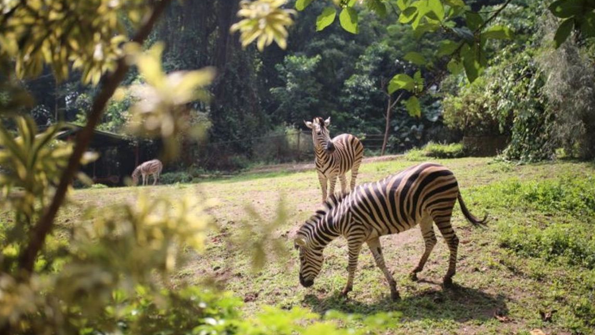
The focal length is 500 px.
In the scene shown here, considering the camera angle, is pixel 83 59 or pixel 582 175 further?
pixel 582 175

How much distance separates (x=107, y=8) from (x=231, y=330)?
117 centimetres

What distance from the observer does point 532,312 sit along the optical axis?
4.82m

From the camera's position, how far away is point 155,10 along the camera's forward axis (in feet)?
4.01

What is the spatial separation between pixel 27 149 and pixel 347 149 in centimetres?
911

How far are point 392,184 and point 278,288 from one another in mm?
1794

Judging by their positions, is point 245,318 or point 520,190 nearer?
point 245,318

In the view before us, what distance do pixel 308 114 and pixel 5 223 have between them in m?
22.2

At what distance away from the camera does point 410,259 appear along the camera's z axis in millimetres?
6228

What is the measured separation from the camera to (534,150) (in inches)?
471

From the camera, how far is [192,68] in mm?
26248

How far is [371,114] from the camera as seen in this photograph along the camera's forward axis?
2868 cm

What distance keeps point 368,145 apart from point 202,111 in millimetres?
8748

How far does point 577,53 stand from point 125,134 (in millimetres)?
12350

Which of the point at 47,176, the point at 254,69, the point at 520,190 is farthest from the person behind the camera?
the point at 254,69

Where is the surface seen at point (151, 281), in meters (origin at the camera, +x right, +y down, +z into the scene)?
(-0.31, 0.24, 1.05)

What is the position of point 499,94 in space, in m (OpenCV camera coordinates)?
(5.54, -1.99, 13.69)

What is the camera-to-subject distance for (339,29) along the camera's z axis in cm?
3079

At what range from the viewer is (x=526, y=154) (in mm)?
12050

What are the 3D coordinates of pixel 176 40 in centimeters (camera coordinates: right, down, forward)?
(-622, -652, 2558)

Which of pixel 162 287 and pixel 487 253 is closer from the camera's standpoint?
pixel 162 287

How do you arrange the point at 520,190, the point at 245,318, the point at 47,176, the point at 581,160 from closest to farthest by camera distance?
the point at 47,176 → the point at 245,318 → the point at 520,190 → the point at 581,160

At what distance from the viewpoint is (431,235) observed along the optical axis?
5783 millimetres
